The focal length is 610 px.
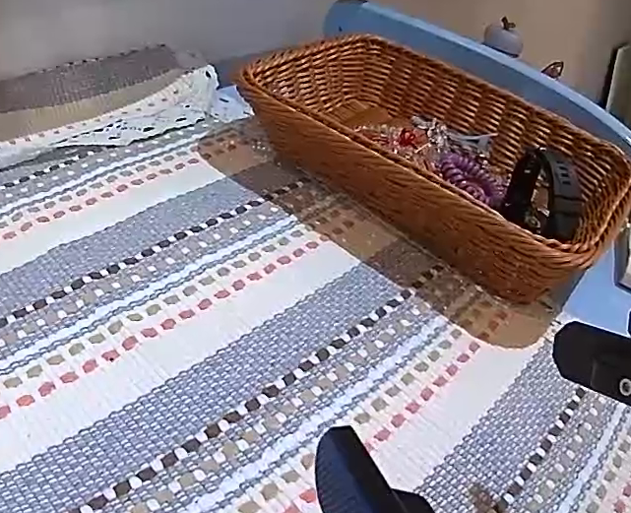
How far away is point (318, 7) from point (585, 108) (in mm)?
338

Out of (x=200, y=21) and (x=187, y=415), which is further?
(x=200, y=21)

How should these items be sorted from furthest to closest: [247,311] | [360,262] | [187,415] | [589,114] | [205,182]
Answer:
[589,114] → [205,182] → [360,262] → [247,311] → [187,415]

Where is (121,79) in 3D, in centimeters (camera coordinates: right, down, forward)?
(-16.4, -15.7, 49.6)

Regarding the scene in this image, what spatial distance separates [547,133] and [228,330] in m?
0.311

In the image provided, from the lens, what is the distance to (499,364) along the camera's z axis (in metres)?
0.338

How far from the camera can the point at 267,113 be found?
422 millimetres

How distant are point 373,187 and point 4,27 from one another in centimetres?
31.5

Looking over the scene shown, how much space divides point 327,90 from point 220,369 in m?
0.300

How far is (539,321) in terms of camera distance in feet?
1.225

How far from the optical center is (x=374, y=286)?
1.223ft

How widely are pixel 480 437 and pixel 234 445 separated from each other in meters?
0.127

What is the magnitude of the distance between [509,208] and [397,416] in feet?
0.607

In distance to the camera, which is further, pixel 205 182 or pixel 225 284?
pixel 205 182

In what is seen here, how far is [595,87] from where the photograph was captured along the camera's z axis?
1.806 m

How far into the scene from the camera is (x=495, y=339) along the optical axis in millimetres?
354

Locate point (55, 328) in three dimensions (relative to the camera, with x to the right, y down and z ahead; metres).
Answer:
(-0.137, 0.039, 0.300)

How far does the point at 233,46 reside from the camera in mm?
614

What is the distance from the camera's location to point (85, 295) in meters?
0.323

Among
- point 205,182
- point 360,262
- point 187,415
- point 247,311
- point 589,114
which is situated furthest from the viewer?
point 589,114

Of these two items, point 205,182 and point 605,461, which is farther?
point 205,182

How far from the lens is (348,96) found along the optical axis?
543 millimetres

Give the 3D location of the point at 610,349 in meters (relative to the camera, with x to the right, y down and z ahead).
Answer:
(0.094, 0.027, 0.172)
